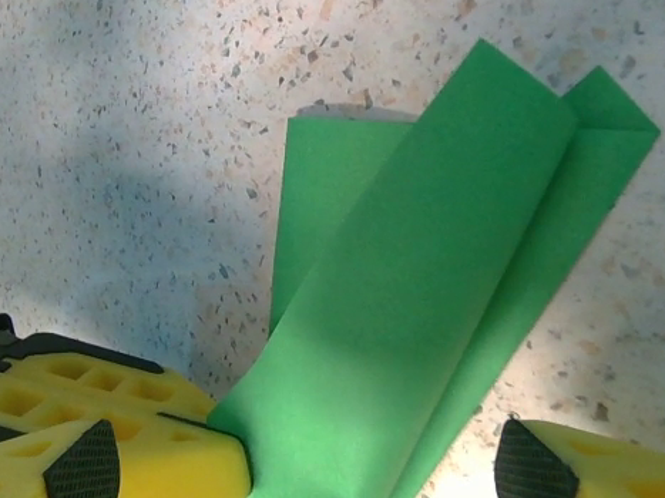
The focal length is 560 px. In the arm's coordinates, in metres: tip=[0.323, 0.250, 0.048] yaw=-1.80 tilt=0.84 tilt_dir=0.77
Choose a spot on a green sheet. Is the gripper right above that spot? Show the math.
Green sheet: pixel (430, 235)
Where the gripper would land: (378, 416)
Error right in the image: about 0.011 m
Error up in the image: about 0.035 m
Image right, in the arm's axes = (cos(yaw), sin(yaw)) = (cos(-1.80), sin(-1.80)) = (-0.227, -0.974)
Image up, in the arm's axes = (-sin(yaw), cos(yaw)) = (0.974, -0.227)
Move = error right * image right + error up * image up = 0.011 * (-0.227, -0.974) + 0.035 * (0.974, -0.227) = (0.032, -0.019) m
New position = tip + move = (0.323, 0.250) + (0.032, -0.019) = (0.355, 0.231) m
Distance to move = sqrt(0.032^2 + (-0.019)^2) = 0.037 m
Lined up (within 0.02 m)? 0.037 >= 0.02, so no
